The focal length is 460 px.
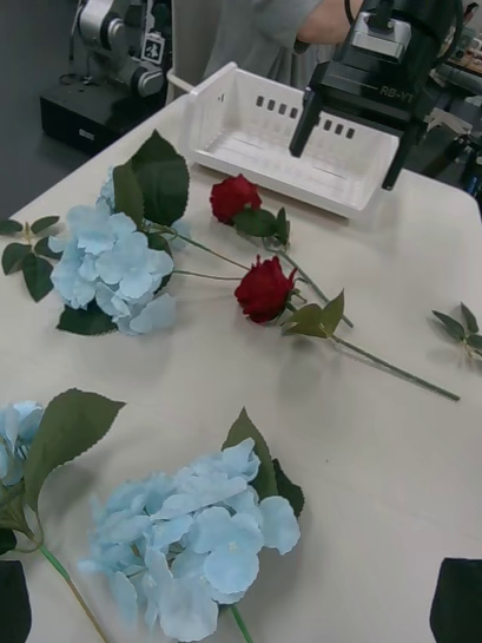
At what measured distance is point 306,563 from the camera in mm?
385

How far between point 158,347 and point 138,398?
2.93 inches

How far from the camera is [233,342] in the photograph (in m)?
0.555

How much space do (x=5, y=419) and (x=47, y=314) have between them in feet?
0.668

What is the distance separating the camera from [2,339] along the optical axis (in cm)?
47.8

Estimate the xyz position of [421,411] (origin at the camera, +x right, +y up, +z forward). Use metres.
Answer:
(0.215, -0.107, 0.549)

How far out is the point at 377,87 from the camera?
427 millimetres

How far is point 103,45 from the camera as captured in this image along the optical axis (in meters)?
2.006

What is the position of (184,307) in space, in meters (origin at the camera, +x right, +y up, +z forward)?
(-0.071, 0.017, 0.579)

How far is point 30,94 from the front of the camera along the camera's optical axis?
2.638 metres

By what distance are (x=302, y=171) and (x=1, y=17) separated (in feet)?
12.000

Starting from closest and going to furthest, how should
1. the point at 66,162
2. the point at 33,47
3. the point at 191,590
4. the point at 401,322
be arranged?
the point at 191,590, the point at 401,322, the point at 66,162, the point at 33,47

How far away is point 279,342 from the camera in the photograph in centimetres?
57.4

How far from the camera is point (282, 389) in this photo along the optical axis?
0.521 metres

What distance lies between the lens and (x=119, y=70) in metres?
2.223

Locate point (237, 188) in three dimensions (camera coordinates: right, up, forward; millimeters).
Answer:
(-5, 197, 695)

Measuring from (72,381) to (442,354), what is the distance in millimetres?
479

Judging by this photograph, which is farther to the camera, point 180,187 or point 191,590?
point 180,187

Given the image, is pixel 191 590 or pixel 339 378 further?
pixel 339 378

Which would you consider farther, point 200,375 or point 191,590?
point 200,375

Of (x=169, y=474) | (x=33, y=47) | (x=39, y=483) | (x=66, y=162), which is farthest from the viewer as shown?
(x=33, y=47)

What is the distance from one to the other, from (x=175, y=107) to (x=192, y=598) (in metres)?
0.990

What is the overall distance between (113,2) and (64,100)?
1.742ft
